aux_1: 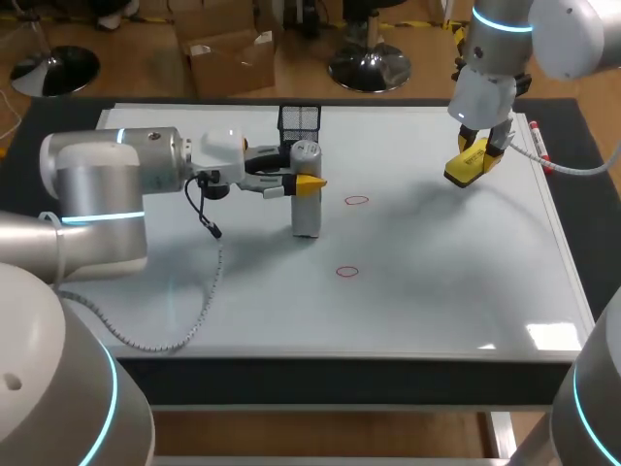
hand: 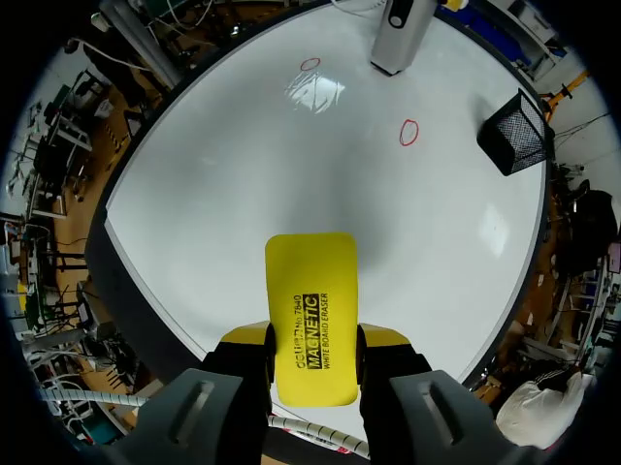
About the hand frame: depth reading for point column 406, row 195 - 19.1 centimeters
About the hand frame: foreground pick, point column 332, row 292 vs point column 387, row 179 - point column 332, row 292
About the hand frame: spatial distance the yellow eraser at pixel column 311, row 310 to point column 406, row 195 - 15.7 centimeters
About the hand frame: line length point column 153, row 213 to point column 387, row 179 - 28.0 centimeters
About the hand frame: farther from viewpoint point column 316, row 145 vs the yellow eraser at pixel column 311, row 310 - point column 316, row 145
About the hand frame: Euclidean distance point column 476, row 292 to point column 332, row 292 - 20.6 centimeters
